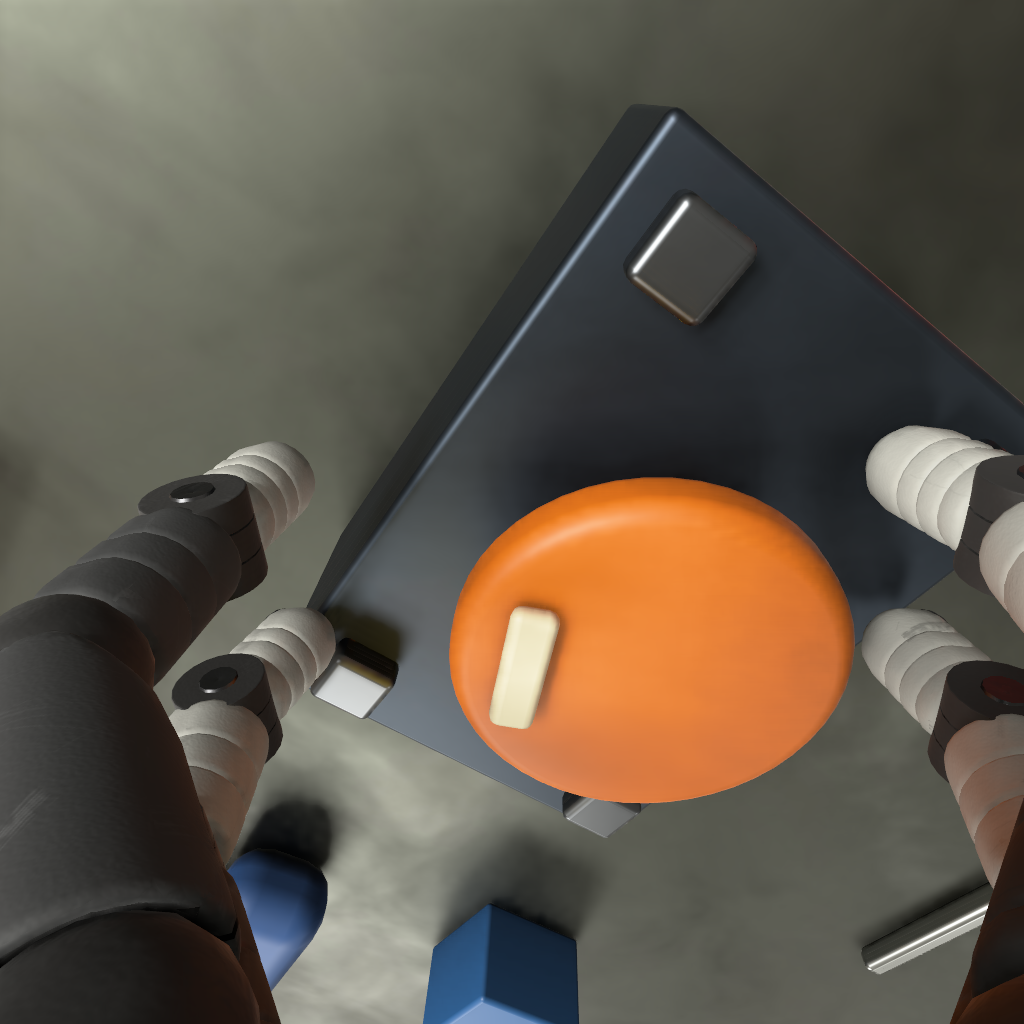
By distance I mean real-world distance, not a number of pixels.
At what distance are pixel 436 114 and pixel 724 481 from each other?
103 millimetres

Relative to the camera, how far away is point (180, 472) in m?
0.204

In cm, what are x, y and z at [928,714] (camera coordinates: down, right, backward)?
(3.4, 7.1, -11.7)

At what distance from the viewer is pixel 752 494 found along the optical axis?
0.430 feet

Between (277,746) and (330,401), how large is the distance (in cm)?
9.6

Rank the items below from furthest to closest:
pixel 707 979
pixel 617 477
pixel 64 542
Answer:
pixel 707 979
pixel 64 542
pixel 617 477

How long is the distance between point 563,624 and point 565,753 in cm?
3.1

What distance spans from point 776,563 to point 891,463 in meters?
0.028

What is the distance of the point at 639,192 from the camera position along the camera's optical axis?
0.105 meters

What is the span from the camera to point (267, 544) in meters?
0.119

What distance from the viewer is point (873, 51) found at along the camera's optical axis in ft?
0.473

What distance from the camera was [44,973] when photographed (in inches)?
1.64

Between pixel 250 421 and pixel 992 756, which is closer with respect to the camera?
pixel 992 756

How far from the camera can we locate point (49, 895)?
0.147ft

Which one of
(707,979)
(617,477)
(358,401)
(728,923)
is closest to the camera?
(617,477)

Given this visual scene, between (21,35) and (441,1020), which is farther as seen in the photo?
(441,1020)

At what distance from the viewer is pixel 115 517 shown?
213mm

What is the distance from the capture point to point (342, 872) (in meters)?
0.305

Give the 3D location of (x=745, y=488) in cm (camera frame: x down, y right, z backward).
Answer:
(-0.4, 4.4, -13.1)

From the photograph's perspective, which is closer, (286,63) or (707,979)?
(286,63)

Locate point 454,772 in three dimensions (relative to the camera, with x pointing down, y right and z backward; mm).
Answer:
(101, -22, -267)

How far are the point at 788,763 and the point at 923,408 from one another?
0.582 feet

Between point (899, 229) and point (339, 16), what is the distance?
0.436ft
